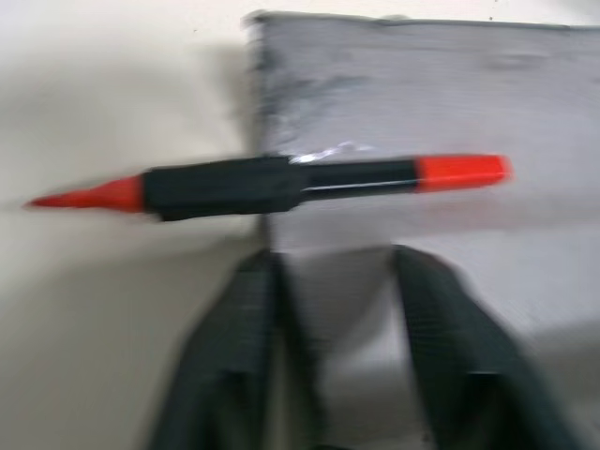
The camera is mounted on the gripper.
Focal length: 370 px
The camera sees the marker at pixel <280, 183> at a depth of 10.4 centimetres.
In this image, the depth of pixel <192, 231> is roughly 10.4 centimetres.
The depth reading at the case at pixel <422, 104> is 12.3 centimetres.
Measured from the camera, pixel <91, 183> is 10.9 centimetres away.
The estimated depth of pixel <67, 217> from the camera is 10.5 centimetres.
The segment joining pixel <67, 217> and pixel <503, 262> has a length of 12.7 centimetres.
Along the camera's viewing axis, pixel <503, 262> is 11.0 centimetres out.
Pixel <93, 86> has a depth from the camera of 12.2 centimetres.
